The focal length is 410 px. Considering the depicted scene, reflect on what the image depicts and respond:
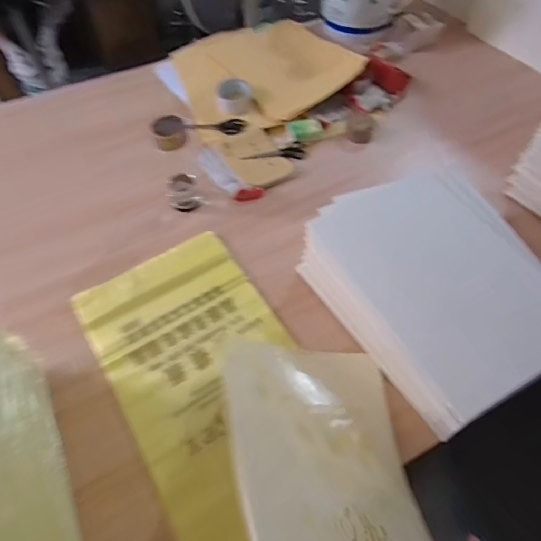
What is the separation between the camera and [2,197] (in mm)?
643

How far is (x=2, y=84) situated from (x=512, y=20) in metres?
2.32

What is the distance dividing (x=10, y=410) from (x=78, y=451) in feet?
0.47

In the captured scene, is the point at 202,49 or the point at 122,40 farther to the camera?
the point at 122,40

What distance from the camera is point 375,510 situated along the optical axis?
16.82 inches

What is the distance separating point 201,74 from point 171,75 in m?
0.08

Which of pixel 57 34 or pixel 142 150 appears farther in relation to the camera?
pixel 57 34

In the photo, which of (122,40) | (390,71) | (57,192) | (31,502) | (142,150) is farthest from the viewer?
(122,40)

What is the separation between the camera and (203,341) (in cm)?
70.4

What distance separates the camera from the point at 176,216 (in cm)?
84.6

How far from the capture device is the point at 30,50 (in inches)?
75.39

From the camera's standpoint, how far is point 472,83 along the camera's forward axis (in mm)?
1102

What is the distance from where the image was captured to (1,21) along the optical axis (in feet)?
5.83

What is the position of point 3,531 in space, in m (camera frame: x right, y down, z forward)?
(-0.263, 0.257, 0.403)

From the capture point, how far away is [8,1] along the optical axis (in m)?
1.70

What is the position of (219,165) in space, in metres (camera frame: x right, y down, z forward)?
(-0.114, -0.234, 0.914)

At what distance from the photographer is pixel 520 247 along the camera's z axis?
658 millimetres

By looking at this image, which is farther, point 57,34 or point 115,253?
point 57,34

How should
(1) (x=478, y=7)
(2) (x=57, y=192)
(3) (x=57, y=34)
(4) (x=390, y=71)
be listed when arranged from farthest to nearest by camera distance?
(3) (x=57, y=34), (1) (x=478, y=7), (4) (x=390, y=71), (2) (x=57, y=192)

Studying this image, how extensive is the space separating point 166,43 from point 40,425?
2.31m

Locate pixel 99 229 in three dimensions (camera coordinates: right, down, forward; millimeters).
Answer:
(-307, -73, 734)

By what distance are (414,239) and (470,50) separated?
2.416 feet

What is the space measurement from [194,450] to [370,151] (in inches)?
29.23
